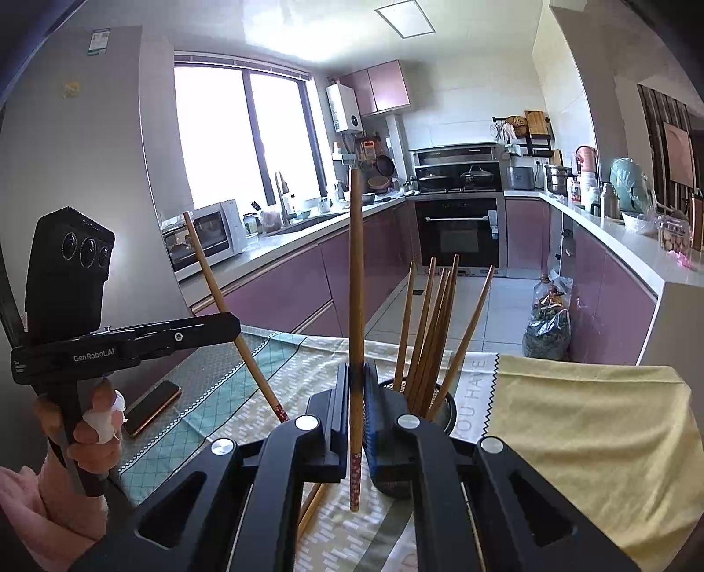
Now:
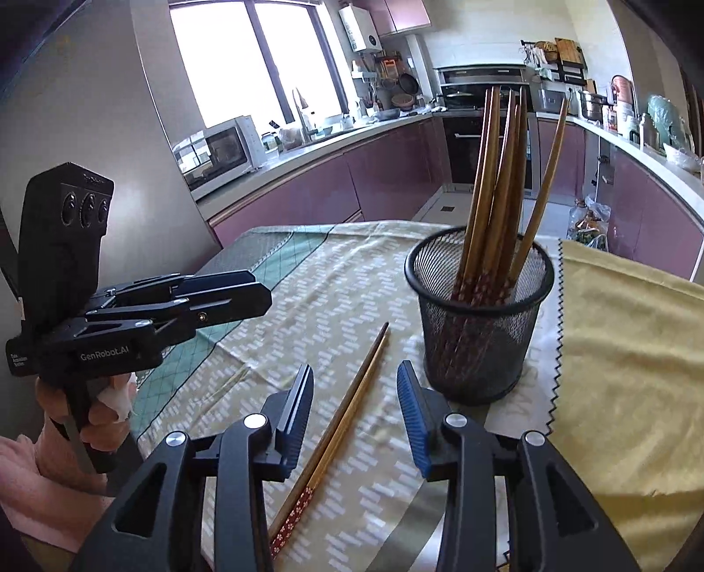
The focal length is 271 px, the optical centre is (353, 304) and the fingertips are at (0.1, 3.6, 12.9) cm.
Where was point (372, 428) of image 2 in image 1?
[331, 513]
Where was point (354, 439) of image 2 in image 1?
[318, 520]
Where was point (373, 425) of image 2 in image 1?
[331, 511]
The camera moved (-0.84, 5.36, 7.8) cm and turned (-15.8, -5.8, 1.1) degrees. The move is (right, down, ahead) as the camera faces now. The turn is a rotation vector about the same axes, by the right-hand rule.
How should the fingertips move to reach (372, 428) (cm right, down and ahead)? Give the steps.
Match in image 1: (331, 513)
Lens distortion: too large to triangulate
Depth by eye ≈ 18.0 cm
Right of the camera ≈ 1.4 cm
Down from the camera ≈ 9.0 cm
Offset = (right, down, depth) - fingertips = (1.4, 9.0, 18.0) - (0.1, 3.6, 12.9) = (1.3, 5.4, 5.1) cm
Would the fingertips close on that exact spot? no
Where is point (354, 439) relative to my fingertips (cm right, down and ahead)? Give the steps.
Match in image 1: (318, 520)
Lens distortion: too large to triangulate
Depth by eye ≈ 17.6 cm
Right of the camera ≈ 0.1 cm
Down from the camera ≈ 9.7 cm
Offset = (right, down, depth) - fingertips = (0.1, 9.7, 17.6) - (0.1, 3.6, 12.9) = (0.0, 6.1, 4.7) cm
Would the fingertips close on that exact spot? no
